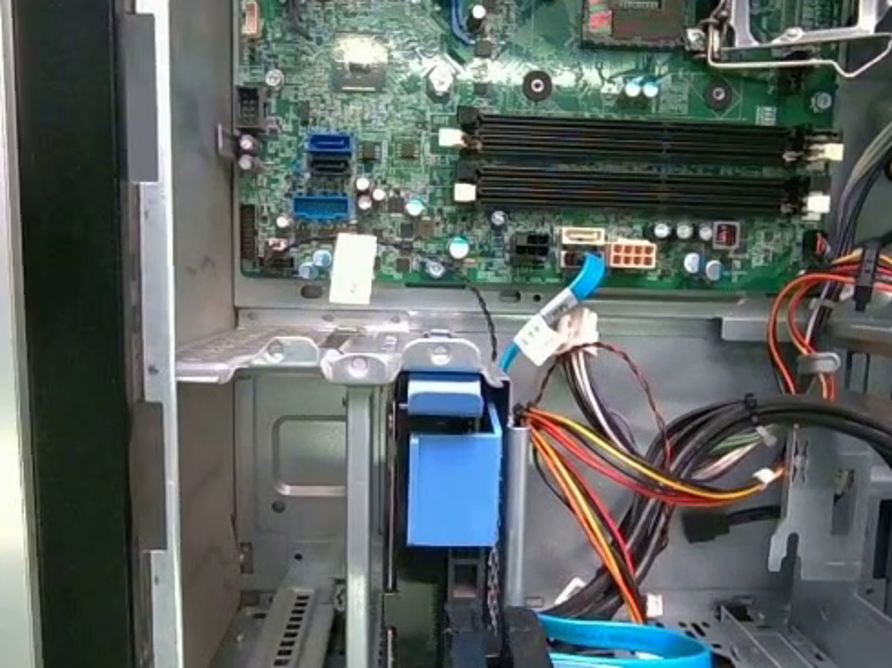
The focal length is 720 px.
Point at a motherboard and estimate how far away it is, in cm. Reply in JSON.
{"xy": [486, 93], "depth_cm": 29.0}
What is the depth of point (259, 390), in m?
0.32
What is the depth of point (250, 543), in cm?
32.2
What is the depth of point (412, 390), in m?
0.16
